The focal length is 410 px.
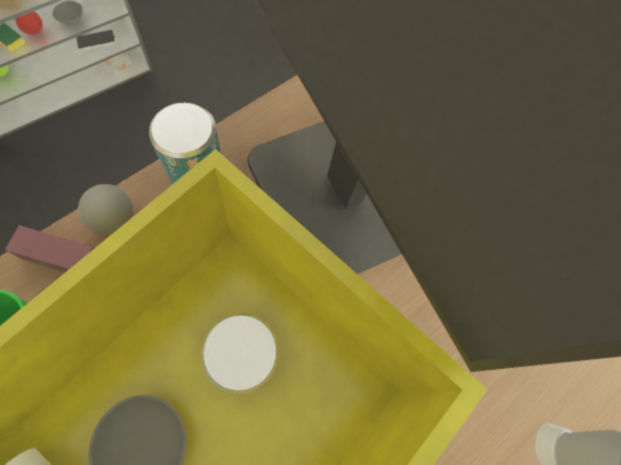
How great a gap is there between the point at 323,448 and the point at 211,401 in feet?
0.432

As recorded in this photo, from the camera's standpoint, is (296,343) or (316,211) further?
(316,211)

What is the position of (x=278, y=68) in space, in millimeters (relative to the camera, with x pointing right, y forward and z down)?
(-136, 1736, -699)

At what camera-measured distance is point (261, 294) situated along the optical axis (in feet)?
1.629

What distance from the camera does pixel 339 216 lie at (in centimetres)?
53.7

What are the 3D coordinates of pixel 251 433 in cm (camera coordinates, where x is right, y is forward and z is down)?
(-6.4, 44.0, 21.8)

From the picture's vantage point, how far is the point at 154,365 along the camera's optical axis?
1.492 ft

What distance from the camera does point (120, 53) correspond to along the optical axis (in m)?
1.522

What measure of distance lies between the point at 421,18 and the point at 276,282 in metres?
0.333

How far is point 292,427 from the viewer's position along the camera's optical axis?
0.446 m

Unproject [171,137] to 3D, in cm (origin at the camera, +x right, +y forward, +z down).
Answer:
(-15.4, 44.3, -10.6)

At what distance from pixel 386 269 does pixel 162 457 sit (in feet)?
1.088

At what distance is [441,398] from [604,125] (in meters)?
0.239

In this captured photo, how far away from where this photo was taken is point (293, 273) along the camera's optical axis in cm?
43.5

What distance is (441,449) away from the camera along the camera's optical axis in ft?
0.985

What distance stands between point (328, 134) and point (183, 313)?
0.311m

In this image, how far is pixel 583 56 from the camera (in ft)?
0.583

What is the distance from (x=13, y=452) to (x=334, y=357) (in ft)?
1.168

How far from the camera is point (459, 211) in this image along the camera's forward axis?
0.298m
